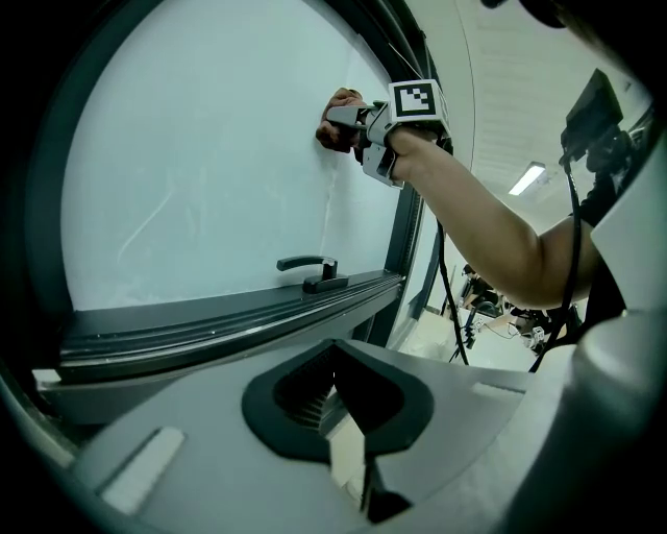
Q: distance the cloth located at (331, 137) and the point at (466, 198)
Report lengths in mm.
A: roughly 228 mm
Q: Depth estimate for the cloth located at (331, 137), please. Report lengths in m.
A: roughly 0.226 m
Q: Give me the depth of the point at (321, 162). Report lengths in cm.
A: roughly 27.4 cm
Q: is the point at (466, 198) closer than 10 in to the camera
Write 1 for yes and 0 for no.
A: 1
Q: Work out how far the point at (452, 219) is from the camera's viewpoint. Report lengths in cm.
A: roughly 17.4 cm
